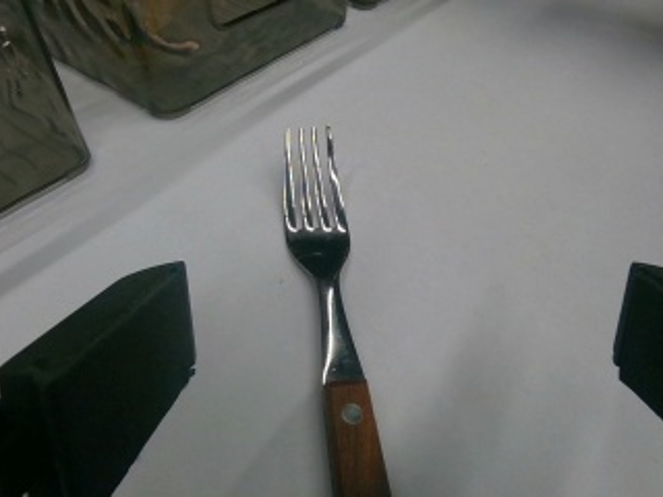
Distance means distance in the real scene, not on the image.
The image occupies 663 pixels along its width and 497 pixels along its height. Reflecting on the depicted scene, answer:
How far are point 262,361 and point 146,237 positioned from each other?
6.7 centimetres

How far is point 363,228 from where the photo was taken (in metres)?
0.181

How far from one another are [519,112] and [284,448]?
214 mm

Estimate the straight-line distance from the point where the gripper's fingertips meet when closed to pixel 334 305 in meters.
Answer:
0.044

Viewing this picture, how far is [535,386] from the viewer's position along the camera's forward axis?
0.468 ft

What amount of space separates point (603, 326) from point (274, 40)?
209mm

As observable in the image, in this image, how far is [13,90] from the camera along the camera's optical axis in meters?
0.152

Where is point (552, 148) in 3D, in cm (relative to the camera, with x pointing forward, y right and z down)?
(22.7, 11.5, -5.3)

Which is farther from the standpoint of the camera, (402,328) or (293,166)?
(293,166)

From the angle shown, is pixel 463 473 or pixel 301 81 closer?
pixel 463 473

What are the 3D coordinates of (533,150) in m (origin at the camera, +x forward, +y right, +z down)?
(0.225, 0.104, -0.051)

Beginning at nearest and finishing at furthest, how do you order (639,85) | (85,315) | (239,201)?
(85,315)
(239,201)
(639,85)

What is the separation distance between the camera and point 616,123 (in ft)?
0.811

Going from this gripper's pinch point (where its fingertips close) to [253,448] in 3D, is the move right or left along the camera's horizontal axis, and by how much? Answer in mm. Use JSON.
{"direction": "left", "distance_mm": 39}

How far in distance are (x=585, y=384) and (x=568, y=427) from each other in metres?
0.018

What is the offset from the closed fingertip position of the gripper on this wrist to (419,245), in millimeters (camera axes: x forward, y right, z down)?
(65, 18, -9)

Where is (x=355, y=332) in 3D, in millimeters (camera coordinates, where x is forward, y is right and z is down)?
(151, 8, 28)

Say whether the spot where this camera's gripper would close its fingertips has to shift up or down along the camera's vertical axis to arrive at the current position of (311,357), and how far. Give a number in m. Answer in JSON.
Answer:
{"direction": "down", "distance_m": 0.027}

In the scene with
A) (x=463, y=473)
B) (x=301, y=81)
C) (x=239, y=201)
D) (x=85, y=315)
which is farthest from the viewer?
(x=301, y=81)

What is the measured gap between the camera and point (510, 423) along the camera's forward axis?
0.441 feet

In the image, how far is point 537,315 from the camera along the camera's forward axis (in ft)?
0.527

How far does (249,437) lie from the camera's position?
0.420 feet

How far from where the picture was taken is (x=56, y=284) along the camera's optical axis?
15.5cm

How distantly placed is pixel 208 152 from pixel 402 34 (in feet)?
0.550

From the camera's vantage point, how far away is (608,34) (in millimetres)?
325

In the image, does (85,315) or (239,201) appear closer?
(85,315)

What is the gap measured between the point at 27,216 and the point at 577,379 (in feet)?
0.669
